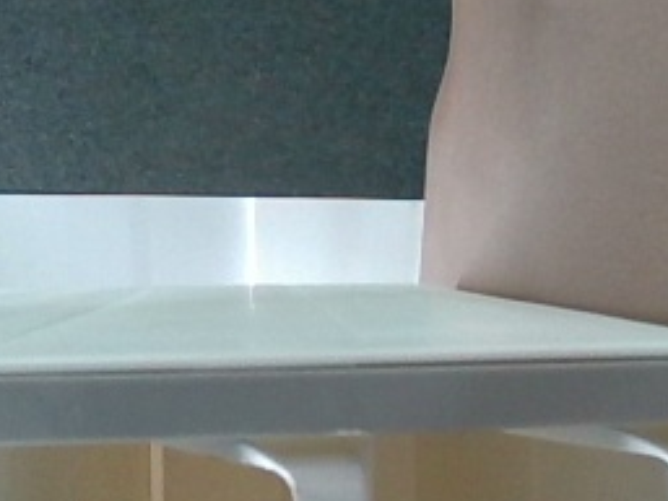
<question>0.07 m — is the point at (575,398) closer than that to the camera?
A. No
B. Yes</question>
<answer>A</answer>
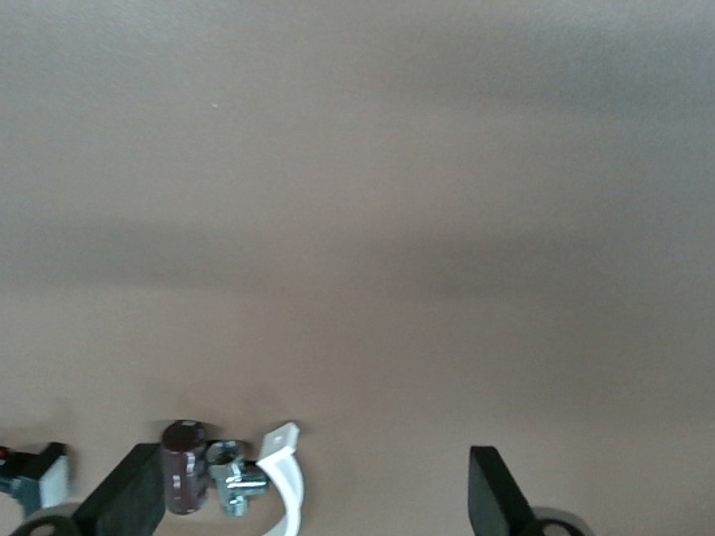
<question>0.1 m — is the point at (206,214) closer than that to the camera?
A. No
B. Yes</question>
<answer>A</answer>
